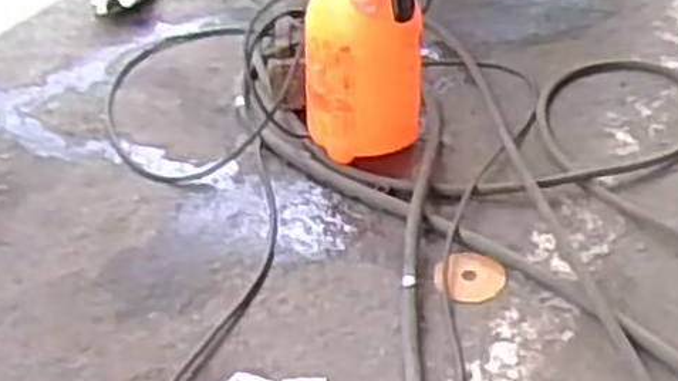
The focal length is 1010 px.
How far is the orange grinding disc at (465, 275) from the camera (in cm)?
107.8
